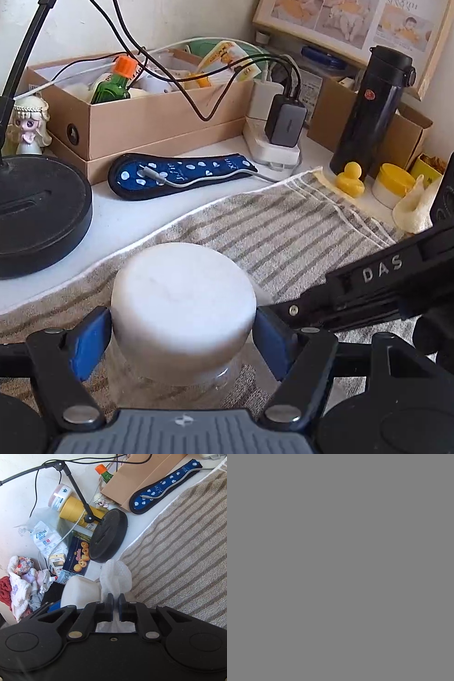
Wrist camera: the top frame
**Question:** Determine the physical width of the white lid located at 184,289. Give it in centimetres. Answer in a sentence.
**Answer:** The breadth of the white lid located at 184,289 is about 5.2 cm.

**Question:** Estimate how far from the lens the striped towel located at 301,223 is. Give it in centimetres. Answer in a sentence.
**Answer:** The striped towel located at 301,223 lies at roughly 37.3 cm from the camera.

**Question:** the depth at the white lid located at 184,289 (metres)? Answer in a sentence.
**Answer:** Along the camera's viewing axis, the white lid located at 184,289 is 0.122 m out.

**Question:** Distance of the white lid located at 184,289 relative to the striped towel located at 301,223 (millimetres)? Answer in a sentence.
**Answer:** The segment joining the striped towel located at 301,223 and the white lid located at 184,289 has a length of 286 mm.

